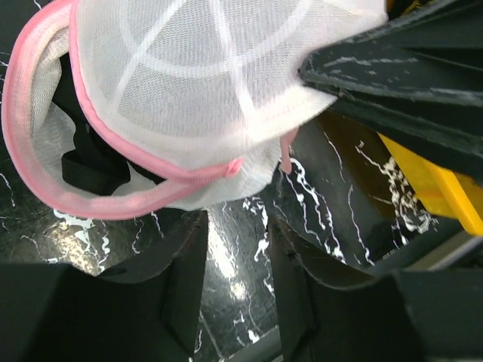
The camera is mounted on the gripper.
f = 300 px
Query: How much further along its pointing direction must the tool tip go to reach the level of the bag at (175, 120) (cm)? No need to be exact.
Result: 1 centimetre
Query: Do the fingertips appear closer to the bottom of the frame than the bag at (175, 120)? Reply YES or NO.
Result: YES
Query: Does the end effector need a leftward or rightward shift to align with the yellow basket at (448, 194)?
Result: right
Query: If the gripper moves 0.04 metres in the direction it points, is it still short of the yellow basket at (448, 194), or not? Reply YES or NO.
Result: YES
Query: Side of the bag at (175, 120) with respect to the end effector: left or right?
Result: left
